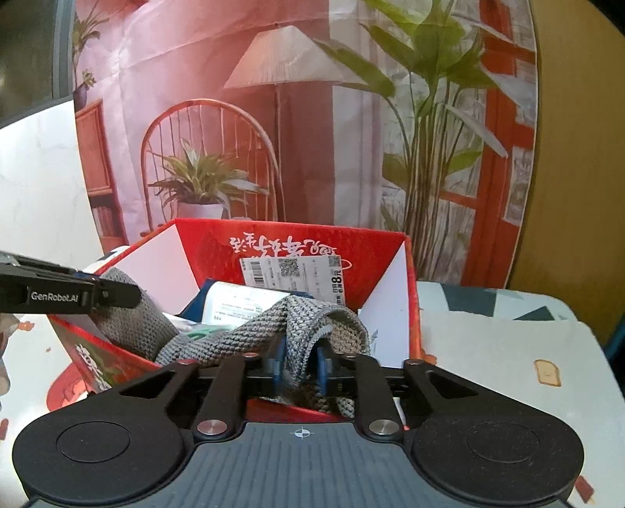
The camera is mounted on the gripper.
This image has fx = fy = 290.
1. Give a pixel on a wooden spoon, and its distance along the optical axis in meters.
Not in frame.
2. Is there an open red box in view? Return a boolean.
True
